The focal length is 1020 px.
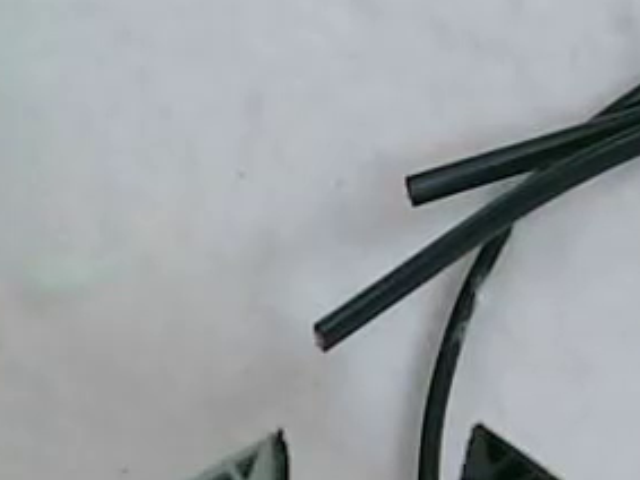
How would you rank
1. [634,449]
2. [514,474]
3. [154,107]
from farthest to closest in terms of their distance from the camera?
[154,107] > [634,449] > [514,474]

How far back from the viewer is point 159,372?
18.0 cm

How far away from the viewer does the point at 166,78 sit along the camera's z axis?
7.52 inches

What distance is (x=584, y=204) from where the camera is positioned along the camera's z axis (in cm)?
17.1

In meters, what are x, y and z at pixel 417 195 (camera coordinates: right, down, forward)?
(0.016, -0.007, 0.167)

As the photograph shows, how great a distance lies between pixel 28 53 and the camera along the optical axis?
0.198 m

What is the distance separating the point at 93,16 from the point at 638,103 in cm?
10.1

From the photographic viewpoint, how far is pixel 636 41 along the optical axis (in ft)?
0.573

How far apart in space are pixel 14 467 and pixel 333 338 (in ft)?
0.216

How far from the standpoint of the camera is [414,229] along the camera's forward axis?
17.6 centimetres

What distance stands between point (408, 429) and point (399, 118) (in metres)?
0.054

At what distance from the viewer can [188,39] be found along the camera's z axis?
0.191 meters

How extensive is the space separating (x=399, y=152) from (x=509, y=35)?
0.092ft

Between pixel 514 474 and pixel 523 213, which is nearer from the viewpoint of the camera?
pixel 514 474

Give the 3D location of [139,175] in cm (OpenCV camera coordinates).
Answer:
(-3.3, -1.2, 18.8)

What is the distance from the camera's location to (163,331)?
182mm

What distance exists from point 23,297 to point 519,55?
0.099 meters

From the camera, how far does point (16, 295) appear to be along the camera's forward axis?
0.619 feet

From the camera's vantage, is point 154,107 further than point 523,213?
Yes

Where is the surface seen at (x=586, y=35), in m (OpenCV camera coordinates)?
(0.046, -0.035, 0.177)

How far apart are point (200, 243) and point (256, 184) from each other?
0.015 m

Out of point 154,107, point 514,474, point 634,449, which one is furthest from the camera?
point 154,107
